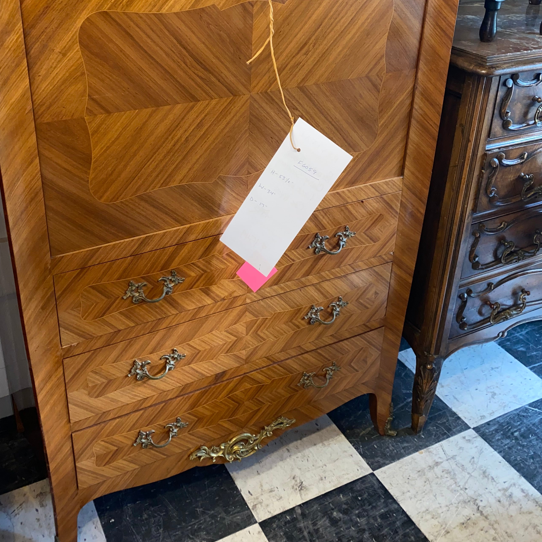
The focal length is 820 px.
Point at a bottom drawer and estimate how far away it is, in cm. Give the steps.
Position in the image: (222, 415)
Edges: (76, 469), (379, 354)
Apparent size = √((379 − 76)² + (469 − 354)²) = 324 px
True size ≈ 70.2 cm
Depth = focal length × true size / apparent size = 820 × 70.2 / 324 = 177.7 cm
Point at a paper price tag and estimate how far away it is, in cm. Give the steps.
Position in the image: (284, 196)
Edges: (243, 258), (325, 136)
Apparent size = √((325 − 243)² + (258 − 136)²) = 147 px
True size ≈ 26.7 cm
Depth = focal length × true size / apparent size = 820 × 26.7 / 147 = 148.9 cm
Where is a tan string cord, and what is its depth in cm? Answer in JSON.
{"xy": [275, 62], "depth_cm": 147.0}
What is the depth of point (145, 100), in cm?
140.5
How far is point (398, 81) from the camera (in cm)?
163.7
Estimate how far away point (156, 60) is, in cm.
138.6
